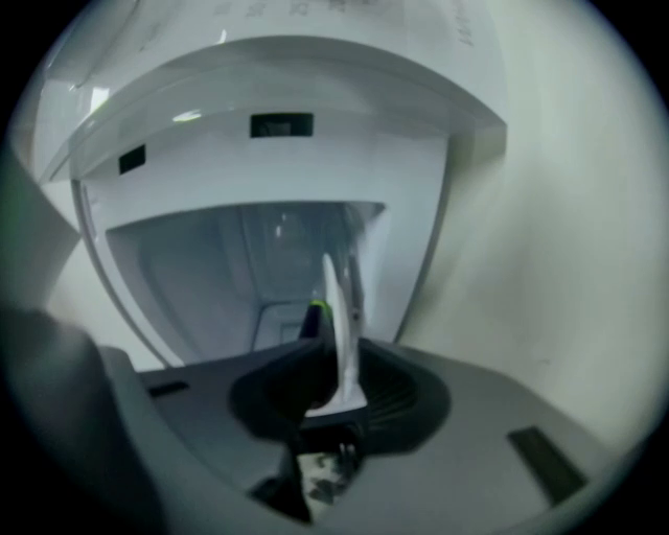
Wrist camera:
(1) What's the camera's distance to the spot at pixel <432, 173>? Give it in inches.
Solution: 2.6 in
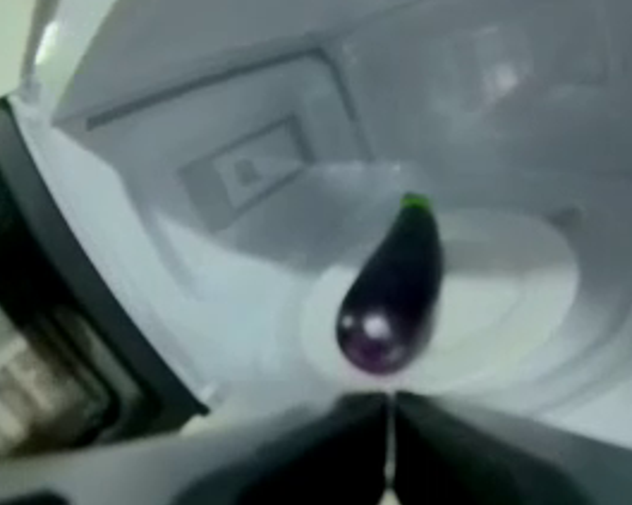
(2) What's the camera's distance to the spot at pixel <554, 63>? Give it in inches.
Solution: 8.4 in
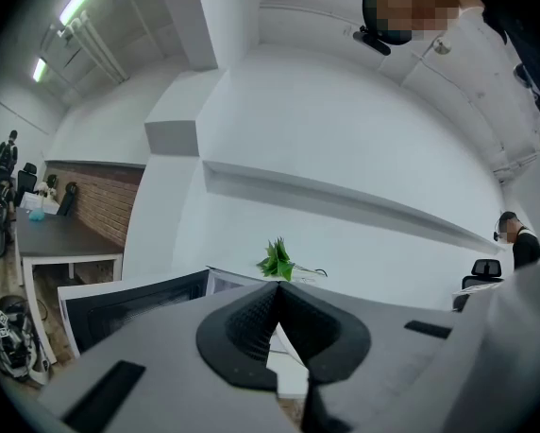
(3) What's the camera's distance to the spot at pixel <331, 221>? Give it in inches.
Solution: 33.3 in
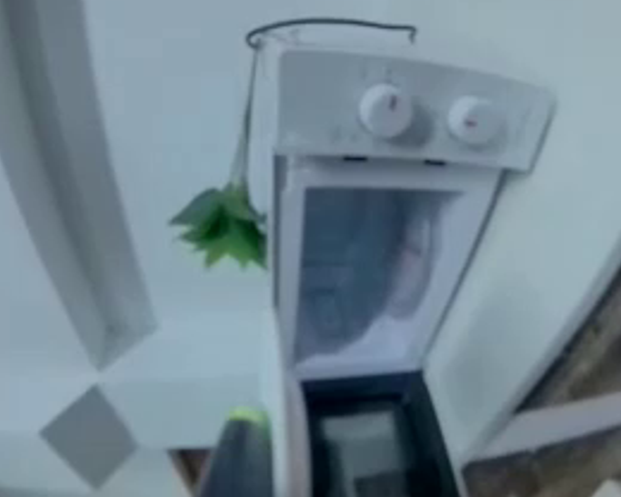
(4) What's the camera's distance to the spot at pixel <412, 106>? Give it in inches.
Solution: 10.8 in
